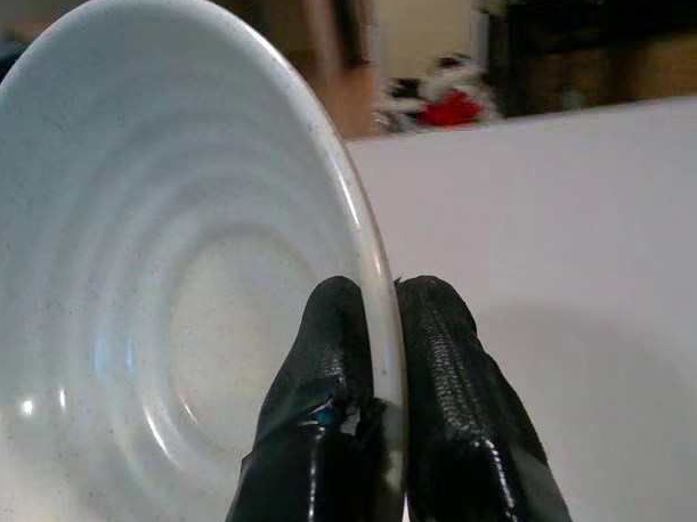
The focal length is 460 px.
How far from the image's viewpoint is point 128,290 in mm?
148

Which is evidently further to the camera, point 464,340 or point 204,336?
point 204,336

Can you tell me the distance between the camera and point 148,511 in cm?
13.5

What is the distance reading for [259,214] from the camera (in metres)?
0.122

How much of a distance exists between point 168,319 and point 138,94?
0.067 metres

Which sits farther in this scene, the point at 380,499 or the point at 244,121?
the point at 244,121

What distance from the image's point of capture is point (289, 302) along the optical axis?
11.9 cm

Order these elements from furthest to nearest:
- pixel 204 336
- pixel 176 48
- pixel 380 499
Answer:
pixel 204 336 → pixel 176 48 → pixel 380 499

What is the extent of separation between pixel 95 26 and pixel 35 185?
0.205 ft

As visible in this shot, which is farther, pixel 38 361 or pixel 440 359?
pixel 38 361

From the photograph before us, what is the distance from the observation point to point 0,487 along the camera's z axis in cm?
14.5

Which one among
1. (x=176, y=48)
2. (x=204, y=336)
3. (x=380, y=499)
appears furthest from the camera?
(x=204, y=336)

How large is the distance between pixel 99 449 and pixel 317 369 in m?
0.117

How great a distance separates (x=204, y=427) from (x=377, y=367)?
9.0 cm

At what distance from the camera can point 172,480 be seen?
0.448 ft

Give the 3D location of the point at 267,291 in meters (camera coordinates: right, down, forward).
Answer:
(-0.022, 0.008, 0.124)

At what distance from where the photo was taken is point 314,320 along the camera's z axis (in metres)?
0.073

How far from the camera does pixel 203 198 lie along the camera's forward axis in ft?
0.431

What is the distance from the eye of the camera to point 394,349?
0.223 feet

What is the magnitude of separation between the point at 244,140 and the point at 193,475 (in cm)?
9.7

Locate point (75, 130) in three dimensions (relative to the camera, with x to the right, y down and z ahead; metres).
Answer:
(-0.080, -0.038, 0.134)

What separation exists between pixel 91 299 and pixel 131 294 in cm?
1.5

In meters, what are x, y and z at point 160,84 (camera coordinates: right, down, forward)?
(-0.047, -0.044, 0.115)
